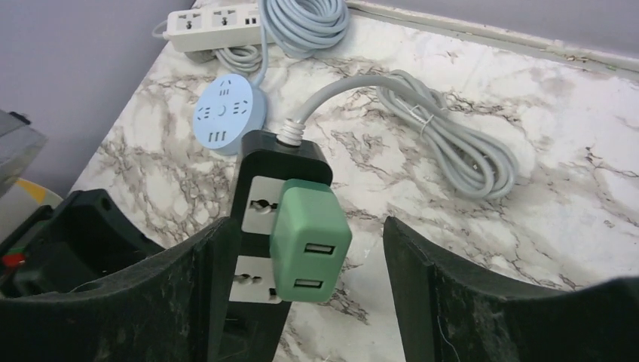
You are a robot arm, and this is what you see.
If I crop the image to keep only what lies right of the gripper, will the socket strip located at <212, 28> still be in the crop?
no
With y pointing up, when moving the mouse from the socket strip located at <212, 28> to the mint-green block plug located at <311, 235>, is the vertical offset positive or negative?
negative
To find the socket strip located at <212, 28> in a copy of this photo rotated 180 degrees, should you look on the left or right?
right
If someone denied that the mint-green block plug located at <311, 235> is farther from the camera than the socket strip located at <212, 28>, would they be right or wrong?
right
